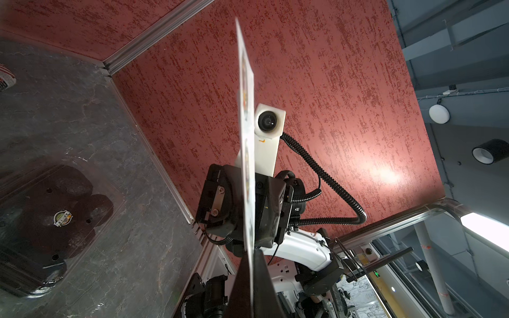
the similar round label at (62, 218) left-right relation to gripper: left
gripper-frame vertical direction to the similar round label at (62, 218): down
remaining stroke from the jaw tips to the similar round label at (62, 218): 0.145 m
